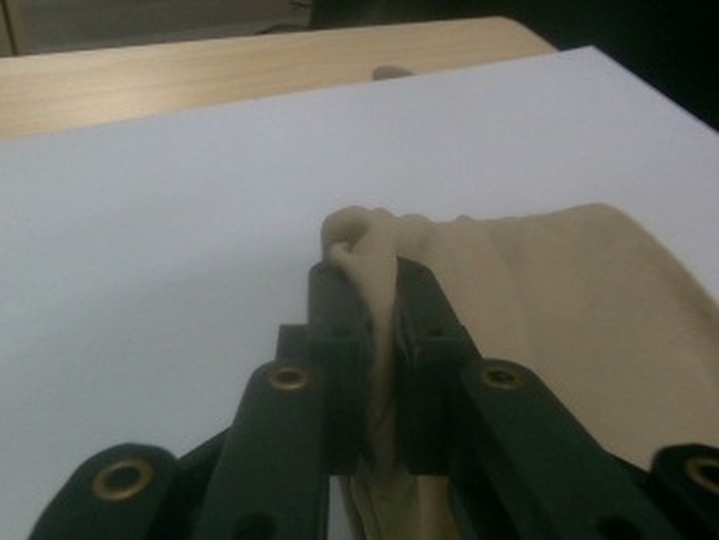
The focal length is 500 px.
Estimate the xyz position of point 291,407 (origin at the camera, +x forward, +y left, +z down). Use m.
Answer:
(0.065, 0.009, 0.018)

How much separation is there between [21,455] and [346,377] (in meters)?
0.130

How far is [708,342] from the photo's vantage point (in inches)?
9.35

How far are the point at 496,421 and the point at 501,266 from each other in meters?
0.178

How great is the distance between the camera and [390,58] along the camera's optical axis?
430mm

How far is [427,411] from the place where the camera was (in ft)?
0.269

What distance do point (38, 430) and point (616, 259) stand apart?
259 mm

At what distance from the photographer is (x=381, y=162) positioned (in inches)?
11.70

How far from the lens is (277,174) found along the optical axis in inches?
10.37

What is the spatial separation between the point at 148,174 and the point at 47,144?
0.049 m

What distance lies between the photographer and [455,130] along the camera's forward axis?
13.61 inches

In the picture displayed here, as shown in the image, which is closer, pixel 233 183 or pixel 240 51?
pixel 233 183

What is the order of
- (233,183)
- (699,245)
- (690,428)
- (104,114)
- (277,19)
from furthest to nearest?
(277,19), (699,245), (104,114), (233,183), (690,428)

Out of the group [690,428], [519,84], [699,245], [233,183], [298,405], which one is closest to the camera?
[298,405]

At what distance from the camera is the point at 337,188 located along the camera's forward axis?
0.271 m

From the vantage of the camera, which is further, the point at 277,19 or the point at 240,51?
the point at 277,19

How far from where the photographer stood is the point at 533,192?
327 millimetres

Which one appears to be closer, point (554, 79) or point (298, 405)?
point (298, 405)

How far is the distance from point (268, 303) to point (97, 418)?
79 millimetres

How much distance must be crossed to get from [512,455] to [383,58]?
0.418m

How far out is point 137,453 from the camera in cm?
5.9

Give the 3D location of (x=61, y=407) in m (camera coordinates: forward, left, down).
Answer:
(0.159, 0.100, 0.046)

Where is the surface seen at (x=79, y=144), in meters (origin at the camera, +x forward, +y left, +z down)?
(0.232, 0.136, -0.061)
